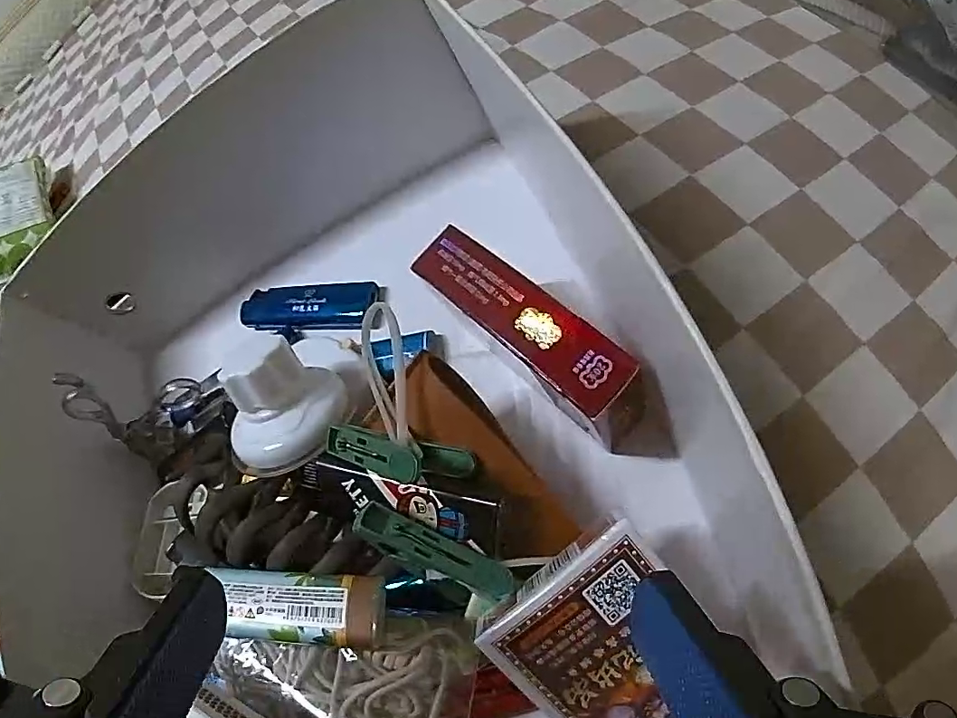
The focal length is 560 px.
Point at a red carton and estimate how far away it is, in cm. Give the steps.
Location: (594, 379)
Endpoints: (513, 354), (561, 303)
Size in pixels = sqrt((561 - 513)**2 + (354 - 303)**2) = 70 px
Actual size ~ 2.2 cm
Distance = focal length * actual size / size in pixels = 560 * 2.2 / 70 = 17.6 cm
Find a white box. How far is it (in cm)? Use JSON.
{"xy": [373, 126], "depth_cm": 23.7}
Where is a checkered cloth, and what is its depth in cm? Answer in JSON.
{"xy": [890, 285], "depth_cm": 18.2}
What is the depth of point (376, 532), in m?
0.175
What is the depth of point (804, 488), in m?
0.181
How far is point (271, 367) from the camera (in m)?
0.191
